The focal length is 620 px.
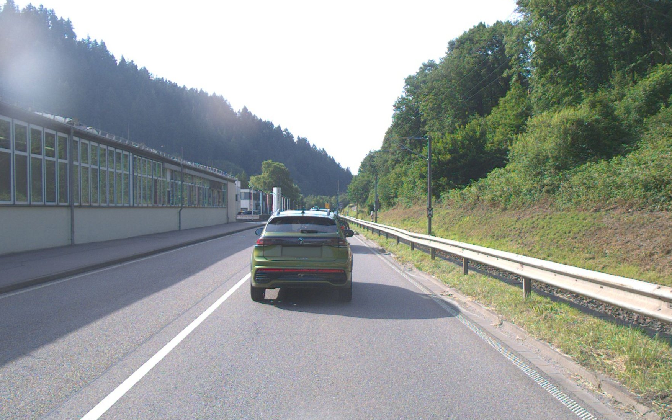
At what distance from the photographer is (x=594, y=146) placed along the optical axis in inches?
1581

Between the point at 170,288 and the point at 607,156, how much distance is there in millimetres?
35642

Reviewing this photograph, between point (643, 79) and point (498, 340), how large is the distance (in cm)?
4494

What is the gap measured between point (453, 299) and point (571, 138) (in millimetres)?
33916

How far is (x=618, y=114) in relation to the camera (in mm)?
46607

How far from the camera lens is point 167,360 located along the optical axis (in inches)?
252

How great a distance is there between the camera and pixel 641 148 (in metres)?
37.1

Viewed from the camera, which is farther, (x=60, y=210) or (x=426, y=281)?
(x=60, y=210)

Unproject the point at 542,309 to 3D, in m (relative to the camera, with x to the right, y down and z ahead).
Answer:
(2.78, 1.28, 8.32)

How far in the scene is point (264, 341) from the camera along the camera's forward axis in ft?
24.2

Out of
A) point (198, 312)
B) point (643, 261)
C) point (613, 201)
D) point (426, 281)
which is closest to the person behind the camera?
point (198, 312)

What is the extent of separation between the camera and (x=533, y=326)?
25.3 feet

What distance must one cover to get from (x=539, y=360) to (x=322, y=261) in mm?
3889

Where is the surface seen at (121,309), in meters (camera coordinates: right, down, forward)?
(-3.30, 1.46, 9.50)

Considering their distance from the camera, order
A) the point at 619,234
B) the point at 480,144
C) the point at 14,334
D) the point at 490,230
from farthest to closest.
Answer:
the point at 480,144
the point at 490,230
the point at 619,234
the point at 14,334

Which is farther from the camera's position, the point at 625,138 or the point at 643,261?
the point at 625,138

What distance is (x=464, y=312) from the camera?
9.47 meters

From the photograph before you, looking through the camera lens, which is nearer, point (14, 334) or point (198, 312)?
point (14, 334)

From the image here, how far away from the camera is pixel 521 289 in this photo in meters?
10.5

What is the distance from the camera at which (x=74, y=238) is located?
22.0 m

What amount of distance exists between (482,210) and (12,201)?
42.6 m

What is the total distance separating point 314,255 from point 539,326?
139 inches

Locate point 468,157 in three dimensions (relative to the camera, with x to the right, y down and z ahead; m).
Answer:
(15.44, -5.87, 72.09)
